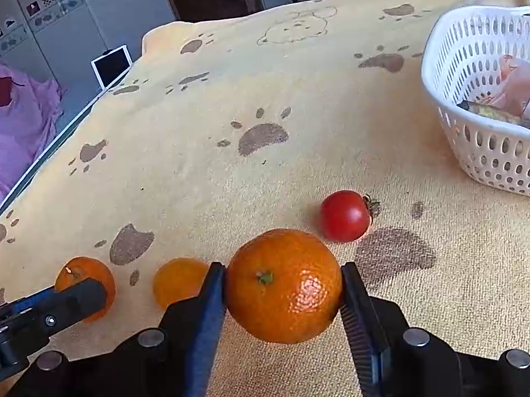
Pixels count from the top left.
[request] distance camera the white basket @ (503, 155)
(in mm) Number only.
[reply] 148
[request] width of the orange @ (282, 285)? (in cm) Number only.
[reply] 4
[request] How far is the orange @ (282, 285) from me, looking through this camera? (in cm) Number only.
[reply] 10
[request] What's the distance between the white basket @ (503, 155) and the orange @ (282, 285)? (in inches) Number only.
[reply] 5
